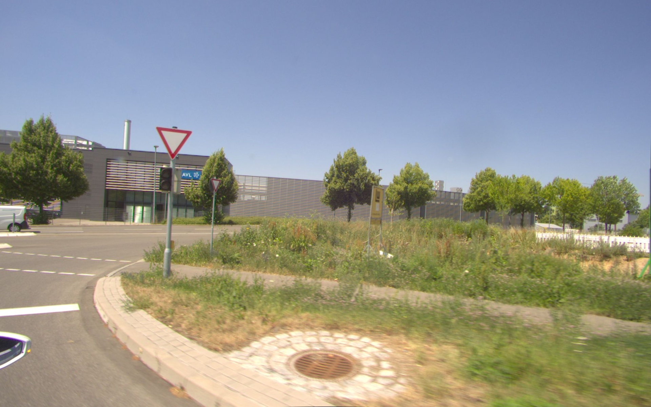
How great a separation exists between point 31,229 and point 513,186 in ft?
181

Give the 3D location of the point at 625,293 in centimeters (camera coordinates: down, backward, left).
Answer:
(188, -783, -705)

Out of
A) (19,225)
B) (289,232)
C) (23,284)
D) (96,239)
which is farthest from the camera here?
(19,225)

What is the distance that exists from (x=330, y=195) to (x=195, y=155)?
26.8m

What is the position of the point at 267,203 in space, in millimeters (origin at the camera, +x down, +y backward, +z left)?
(-1044, -59963, 10624)

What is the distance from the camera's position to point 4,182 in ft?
96.5

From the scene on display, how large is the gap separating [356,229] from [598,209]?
58859mm

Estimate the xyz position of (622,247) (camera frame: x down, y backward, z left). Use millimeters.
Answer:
(2227, -20694, -18405)

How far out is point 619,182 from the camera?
197 ft

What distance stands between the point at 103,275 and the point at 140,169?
54169 millimetres

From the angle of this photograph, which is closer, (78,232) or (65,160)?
(78,232)

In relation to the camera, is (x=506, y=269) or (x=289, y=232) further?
(x=289, y=232)

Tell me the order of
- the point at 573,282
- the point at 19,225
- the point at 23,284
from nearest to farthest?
the point at 23,284, the point at 573,282, the point at 19,225

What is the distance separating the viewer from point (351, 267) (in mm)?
11386

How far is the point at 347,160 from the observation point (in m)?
44.7

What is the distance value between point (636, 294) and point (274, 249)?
35.1ft

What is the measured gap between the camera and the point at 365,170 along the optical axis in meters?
44.2

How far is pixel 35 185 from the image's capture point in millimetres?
30239

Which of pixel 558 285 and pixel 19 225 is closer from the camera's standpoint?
pixel 558 285

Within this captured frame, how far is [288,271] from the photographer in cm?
1138

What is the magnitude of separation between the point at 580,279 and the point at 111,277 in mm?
12181

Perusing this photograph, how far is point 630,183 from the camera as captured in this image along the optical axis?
59.2m

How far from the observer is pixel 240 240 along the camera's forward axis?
14.5 metres
